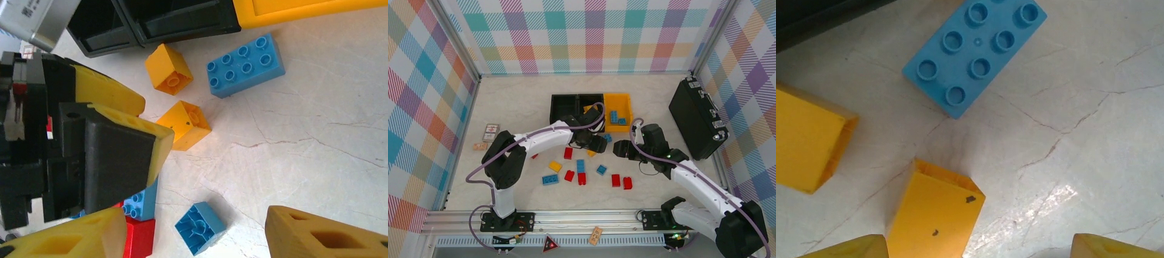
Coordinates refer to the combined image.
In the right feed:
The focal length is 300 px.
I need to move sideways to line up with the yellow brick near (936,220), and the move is seventeen millimetres left.
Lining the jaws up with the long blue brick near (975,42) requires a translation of one millimetre left and fifty-one millimetres up.
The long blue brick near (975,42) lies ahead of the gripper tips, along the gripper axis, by sixty-seven millimetres.
